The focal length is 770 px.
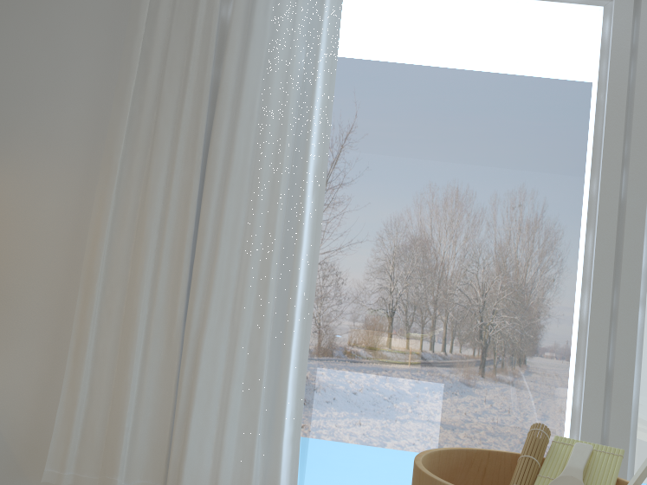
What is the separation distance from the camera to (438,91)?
8.63 ft

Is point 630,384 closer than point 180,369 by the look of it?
No

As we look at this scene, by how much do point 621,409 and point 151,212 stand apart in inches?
64.3

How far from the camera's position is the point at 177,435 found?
7.76 feet

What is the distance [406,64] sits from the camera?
2631mm

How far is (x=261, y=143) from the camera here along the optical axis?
7.99 ft

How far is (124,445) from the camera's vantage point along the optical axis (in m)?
2.36

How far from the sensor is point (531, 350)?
2.60 metres

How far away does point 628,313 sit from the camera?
8.43 feet

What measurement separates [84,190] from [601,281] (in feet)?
5.67

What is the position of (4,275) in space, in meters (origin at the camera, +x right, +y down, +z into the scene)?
(-1.06, 0.11, 2.50)

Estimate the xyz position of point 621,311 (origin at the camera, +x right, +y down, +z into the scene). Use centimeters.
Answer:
(96, 22, 257)

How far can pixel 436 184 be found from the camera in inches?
103

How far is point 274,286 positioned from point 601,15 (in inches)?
57.3

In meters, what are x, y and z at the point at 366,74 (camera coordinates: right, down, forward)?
(0.15, -0.58, 2.63)

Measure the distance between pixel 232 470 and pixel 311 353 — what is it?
1.50ft

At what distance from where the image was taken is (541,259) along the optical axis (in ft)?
8.56

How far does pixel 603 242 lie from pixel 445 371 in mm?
666

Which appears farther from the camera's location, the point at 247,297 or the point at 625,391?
the point at 625,391

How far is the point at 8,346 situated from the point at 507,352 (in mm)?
1643

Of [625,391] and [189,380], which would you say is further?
[625,391]
